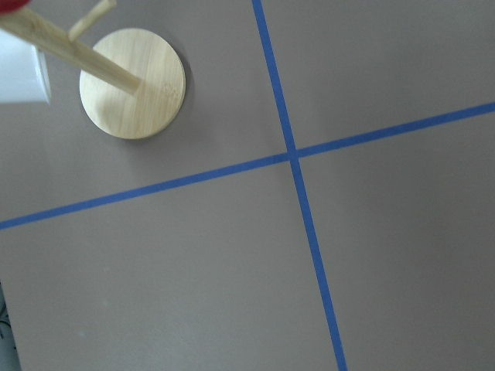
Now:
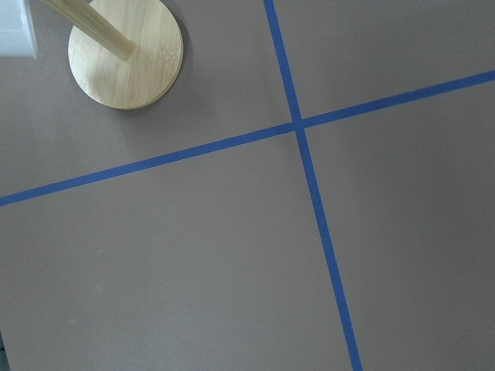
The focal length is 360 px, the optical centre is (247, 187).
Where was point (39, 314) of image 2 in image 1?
[51, 327]
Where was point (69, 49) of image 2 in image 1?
[81, 83]
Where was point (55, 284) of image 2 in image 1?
[66, 299]
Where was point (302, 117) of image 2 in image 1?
[297, 147]
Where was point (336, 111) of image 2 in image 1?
[328, 143]
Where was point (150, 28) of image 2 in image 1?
[155, 65]
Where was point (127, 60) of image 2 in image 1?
[133, 94]
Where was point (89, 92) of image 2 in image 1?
[98, 123]
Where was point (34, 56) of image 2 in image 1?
[47, 101]
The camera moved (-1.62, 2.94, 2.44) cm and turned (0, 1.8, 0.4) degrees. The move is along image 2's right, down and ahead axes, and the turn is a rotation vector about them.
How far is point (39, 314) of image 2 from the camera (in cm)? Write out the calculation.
In image 1: (51, 327)
Lens distortion: small
With the camera's turn undone = (51, 327) rotated by (0, -1.8, -0.4) degrees = (37, 331)
Disparity in y = 331 - 314 = 17 px
Pixels from centre = 331 - 187 = 144 px
Depth = (focal length · move down - pixels from centre · move ahead) / disparity = (360 · 2.94 - 144 · 2.44) / 17 = (1058.4 - 351.36) / 17 = 707.04 / 17 = 41.6 cm
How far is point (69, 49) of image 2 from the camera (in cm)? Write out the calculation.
In image 1: (81, 83)
Lens distortion: small
With the camera's turn undone = (81, 83) rotated by (0, -1.8, -0.4) degrees = (66, 83)
Disparity in y = 83 - 49 = 34 px
Pixels from centre = 83 - 187 = -104 px
Depth = (focal length · move down - pixels from centre · move ahead) / disparity = (360 · 2.94 - (-104) · 2.44) / 34 = (1058.4 - (-253.76)) / 34 = 1312.16 / 34 = 38.6 cm
